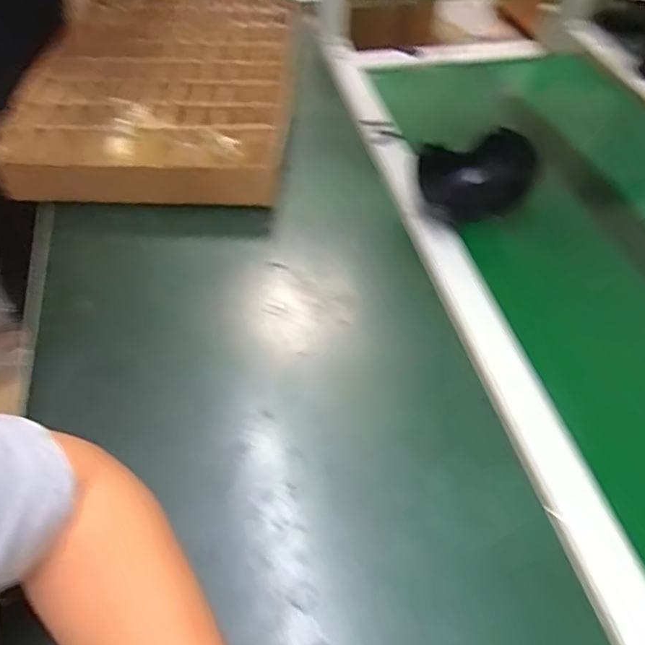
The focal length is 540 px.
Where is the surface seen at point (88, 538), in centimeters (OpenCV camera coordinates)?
(-13.9, 12.8, 31.9)

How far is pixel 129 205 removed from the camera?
2.069 feet

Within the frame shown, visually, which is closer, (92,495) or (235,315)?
(92,495)

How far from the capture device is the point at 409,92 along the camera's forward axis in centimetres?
93.7

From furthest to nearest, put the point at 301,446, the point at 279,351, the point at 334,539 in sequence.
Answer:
the point at 279,351 > the point at 301,446 > the point at 334,539

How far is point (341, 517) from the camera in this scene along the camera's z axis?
409 millimetres

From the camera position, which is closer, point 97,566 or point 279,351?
point 97,566

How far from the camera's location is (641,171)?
2.806 ft

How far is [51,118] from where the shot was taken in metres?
0.653

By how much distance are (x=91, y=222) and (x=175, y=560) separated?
425 millimetres

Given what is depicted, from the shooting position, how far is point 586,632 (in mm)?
368

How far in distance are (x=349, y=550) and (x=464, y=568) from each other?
8.4 centimetres

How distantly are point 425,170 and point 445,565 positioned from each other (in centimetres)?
37.9

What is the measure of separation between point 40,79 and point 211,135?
0.288 metres

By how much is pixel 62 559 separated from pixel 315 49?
70.2 centimetres

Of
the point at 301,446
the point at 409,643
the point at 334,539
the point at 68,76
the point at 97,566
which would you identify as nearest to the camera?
the point at 97,566

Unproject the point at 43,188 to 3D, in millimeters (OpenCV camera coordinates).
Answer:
(-316, -151, 611)

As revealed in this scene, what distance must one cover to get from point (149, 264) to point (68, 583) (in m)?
0.340

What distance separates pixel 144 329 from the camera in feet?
1.713

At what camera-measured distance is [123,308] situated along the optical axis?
1.758ft

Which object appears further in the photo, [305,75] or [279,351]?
[305,75]

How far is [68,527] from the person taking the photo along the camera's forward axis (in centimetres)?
31.9

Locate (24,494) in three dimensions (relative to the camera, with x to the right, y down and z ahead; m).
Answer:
(-0.159, 0.092, 0.287)
